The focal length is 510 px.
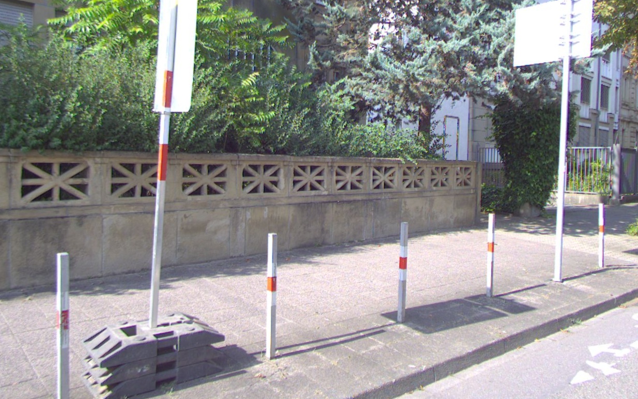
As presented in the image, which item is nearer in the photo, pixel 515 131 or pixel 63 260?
pixel 63 260

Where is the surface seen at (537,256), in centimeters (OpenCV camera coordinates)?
(334, 83, 806)

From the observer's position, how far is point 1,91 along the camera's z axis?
5112 mm

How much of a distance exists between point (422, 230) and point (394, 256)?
99.9 inches

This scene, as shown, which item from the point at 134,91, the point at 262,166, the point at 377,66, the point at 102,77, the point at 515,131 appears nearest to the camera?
the point at 102,77

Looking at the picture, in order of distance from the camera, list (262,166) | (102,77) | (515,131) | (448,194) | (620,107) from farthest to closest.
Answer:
(620,107)
(515,131)
(448,194)
(262,166)
(102,77)

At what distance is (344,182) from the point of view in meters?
8.51

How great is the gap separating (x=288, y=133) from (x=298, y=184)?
0.79 meters

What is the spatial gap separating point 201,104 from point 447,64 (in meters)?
4.86

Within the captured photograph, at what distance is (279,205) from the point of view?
7.45 m

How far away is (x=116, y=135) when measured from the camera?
18.8ft

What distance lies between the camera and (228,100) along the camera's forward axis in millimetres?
7291

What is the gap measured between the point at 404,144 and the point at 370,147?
1.40 metres

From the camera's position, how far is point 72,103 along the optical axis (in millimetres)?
5123

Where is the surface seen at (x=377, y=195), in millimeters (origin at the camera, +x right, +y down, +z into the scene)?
(1018, -79, 9050)

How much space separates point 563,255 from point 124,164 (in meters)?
6.59

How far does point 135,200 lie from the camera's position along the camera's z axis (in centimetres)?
593

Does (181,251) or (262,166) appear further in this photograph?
(262,166)

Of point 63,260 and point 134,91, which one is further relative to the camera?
point 134,91

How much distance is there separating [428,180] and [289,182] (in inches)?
143

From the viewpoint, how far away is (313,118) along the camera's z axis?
819cm

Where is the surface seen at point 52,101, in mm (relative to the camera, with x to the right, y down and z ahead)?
(-2694, -951, 5052)

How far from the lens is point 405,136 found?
10.4 metres
